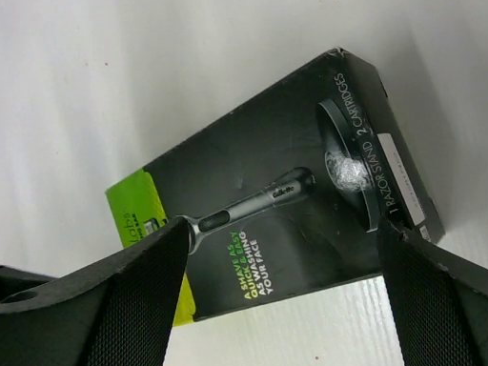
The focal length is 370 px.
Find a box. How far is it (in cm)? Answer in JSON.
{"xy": [285, 185], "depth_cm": 17.2}
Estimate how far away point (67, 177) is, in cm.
36.0
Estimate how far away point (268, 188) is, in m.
0.178
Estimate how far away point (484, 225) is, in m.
0.180
